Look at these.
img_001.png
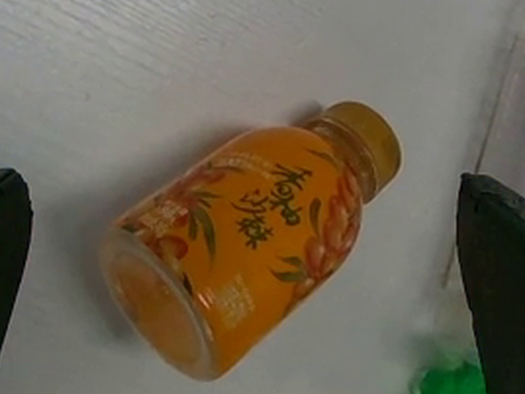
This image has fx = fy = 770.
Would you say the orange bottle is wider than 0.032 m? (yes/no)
yes
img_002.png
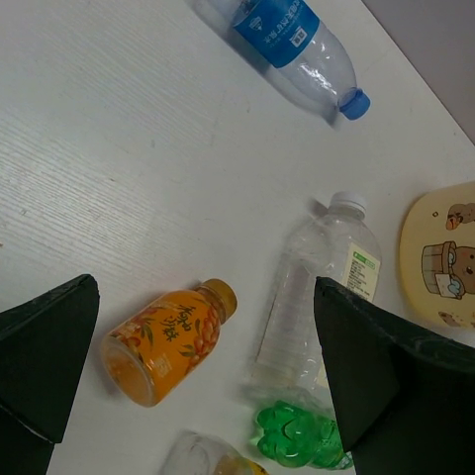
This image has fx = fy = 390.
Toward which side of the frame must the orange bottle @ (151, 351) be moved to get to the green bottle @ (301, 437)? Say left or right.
right
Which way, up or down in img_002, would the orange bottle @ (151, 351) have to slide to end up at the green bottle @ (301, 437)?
down
